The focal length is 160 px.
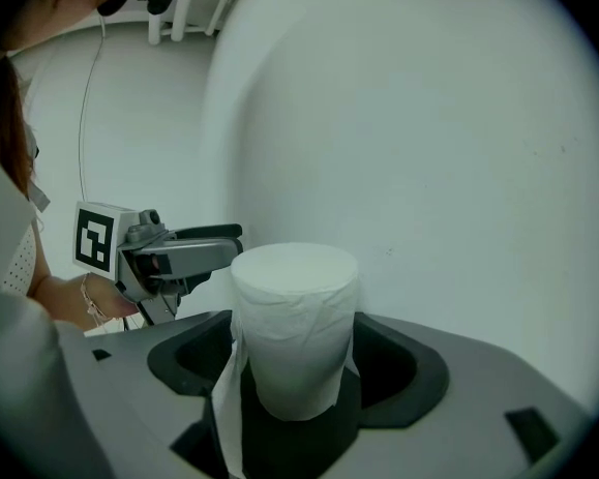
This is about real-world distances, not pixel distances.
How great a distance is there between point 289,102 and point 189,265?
0.649 ft

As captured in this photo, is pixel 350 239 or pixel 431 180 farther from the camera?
pixel 350 239

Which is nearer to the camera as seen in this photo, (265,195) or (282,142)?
(282,142)

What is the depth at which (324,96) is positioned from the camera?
0.102 metres

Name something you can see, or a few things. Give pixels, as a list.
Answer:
- roll [295,305]

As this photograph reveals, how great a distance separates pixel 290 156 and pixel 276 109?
0.240 feet

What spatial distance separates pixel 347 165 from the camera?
102 mm

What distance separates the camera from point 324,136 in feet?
0.367

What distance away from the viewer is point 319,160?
0.121m

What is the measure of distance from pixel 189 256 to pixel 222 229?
100mm

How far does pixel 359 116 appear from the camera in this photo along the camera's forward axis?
0.086 m

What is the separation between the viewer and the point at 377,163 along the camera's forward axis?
0.086m

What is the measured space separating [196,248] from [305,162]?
0.130 meters

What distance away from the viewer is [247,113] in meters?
0.212

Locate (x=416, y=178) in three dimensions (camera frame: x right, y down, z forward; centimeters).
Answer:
(6.3, -3.2, 7.0)

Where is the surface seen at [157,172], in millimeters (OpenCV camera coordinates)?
(-857, -410, 694)

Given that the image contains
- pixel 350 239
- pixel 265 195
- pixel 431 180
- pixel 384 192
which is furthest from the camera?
pixel 265 195

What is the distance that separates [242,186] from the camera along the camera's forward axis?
0.256 meters
